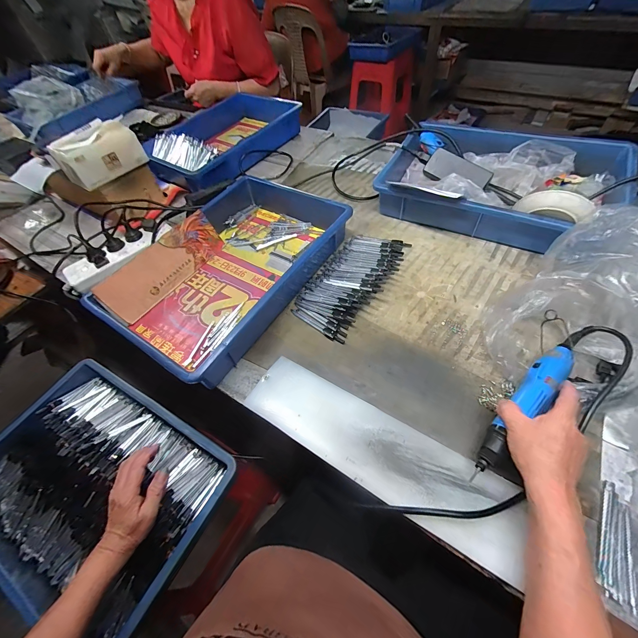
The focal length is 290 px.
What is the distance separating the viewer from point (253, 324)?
441 mm

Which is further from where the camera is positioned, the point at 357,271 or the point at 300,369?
the point at 357,271

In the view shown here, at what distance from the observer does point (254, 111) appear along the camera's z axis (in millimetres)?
951

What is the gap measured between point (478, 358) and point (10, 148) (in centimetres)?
116.5

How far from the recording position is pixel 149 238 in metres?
0.631

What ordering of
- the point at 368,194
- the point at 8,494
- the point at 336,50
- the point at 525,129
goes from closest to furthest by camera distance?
the point at 8,494
the point at 368,194
the point at 336,50
the point at 525,129

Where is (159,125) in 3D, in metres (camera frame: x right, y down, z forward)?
(-0.542, -0.657, 0.985)

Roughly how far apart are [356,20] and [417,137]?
1530 millimetres

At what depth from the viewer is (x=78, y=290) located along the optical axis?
0.563 m

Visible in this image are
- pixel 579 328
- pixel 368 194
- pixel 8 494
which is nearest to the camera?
pixel 579 328

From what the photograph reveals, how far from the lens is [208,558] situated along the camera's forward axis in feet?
2.225

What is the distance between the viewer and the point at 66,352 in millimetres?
1147

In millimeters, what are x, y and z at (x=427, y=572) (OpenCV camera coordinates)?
(153, 358, 410)

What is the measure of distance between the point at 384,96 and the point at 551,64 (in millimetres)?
1005

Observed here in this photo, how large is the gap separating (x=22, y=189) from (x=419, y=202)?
929mm

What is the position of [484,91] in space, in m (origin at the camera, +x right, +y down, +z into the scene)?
(1.085, -1.498, 1.911)

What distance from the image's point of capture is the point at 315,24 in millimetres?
1503

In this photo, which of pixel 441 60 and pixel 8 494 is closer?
pixel 8 494

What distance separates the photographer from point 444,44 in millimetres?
1706

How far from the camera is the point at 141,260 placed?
52.7 cm

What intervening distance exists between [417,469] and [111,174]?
793 mm

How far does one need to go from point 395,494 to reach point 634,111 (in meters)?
2.505
